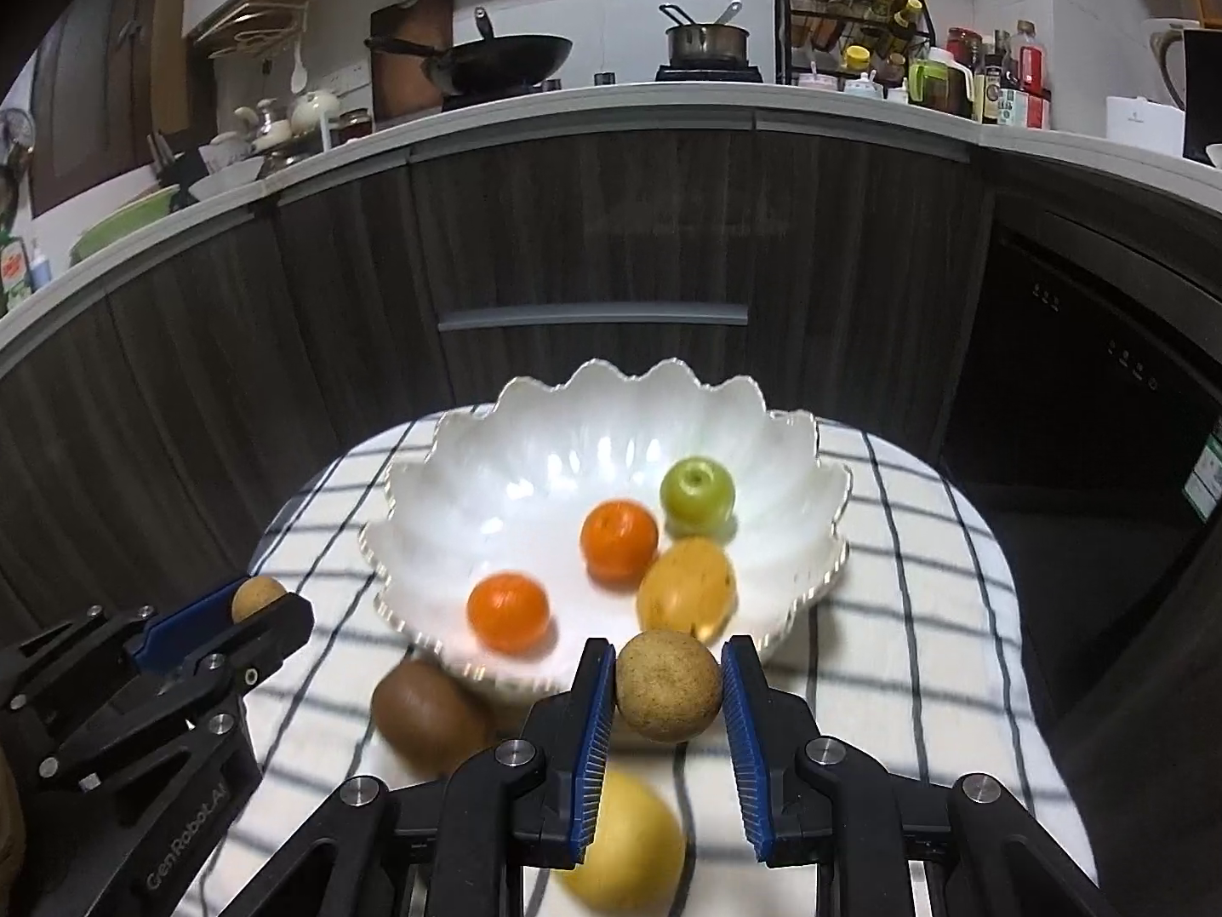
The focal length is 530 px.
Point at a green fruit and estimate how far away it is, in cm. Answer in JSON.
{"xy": [699, 487], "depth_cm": 31.8}
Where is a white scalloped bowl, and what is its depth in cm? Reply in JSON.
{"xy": [505, 487], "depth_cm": 37.4}
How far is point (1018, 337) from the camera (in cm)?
61.4
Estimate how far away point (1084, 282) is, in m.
0.430
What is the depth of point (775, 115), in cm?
61.1
